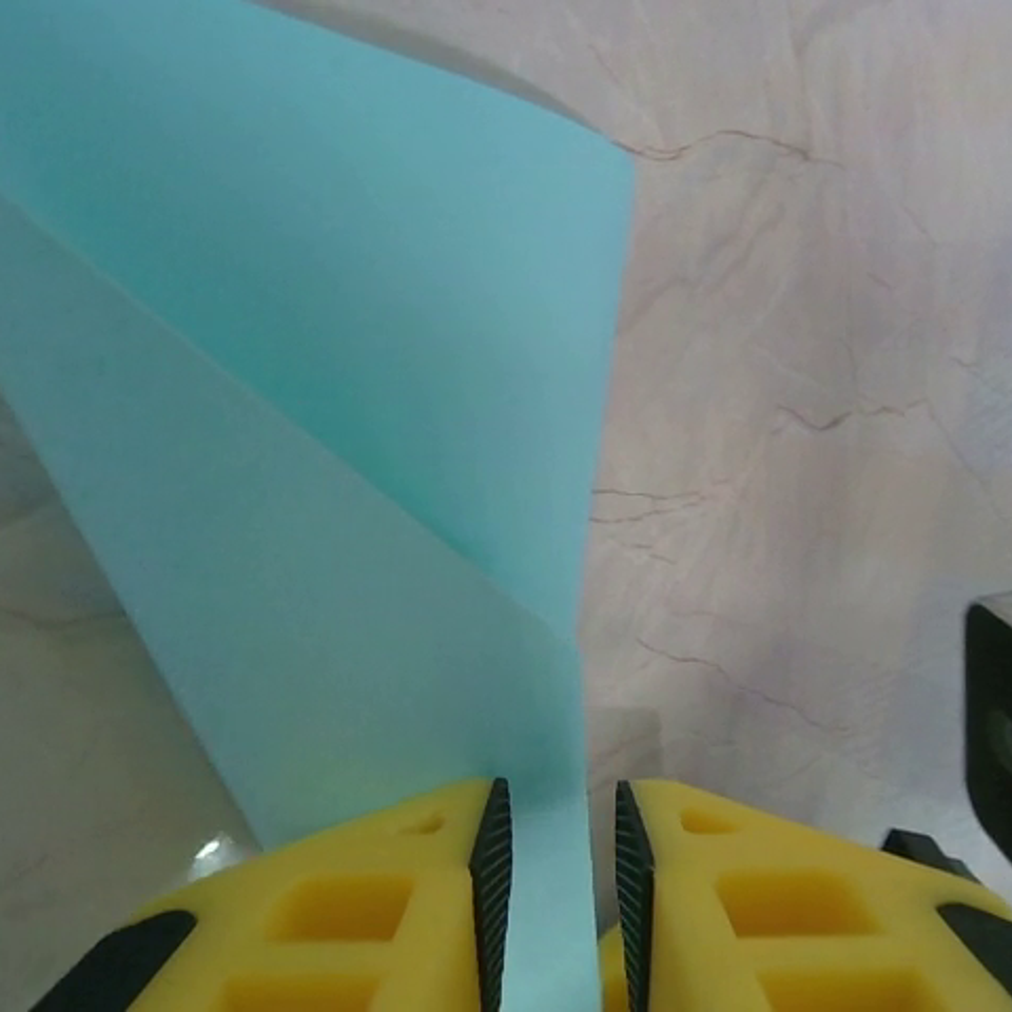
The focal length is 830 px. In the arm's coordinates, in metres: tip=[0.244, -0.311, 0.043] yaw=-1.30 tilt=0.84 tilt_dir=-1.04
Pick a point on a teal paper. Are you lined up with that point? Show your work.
Teal paper: pixel (279, 275)
Spot straight below the gripper: (487, 780)
Error right in the picture ≈ -0.018 m
Error up in the picture ≈ 0.059 m
Picture right, in the arm's axes = (cos(yaw), sin(yaw)) = (cos(-1.30), sin(-1.30)) = (0.267, -0.964)
Picture up, in the arm's axes = (-sin(yaw), cos(yaw)) = (0.964, 0.267)
Move = error right × picture right + error up × picture up = -0.018 × (0.267, -0.964) + 0.059 × (0.964, 0.267) = (0.052, 0.033) m
New position = tip + move = (0.244, -0.311) + (0.052, 0.033) = (0.296, -0.278) m
Distance to move = √(0.052² + 0.033²) = 0.062 m
Lined up (within 0.02 m)? 0.062 ≥ 0.02, so no
